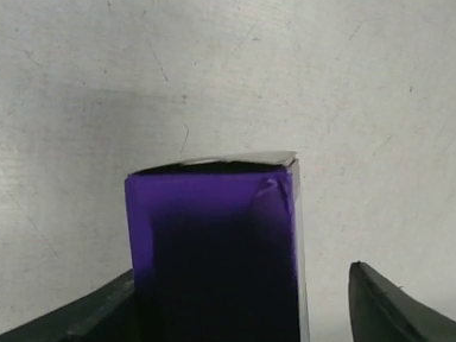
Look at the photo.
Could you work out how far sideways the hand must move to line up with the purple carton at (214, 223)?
left by 0.3 in
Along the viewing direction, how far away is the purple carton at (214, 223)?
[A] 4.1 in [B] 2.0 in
A
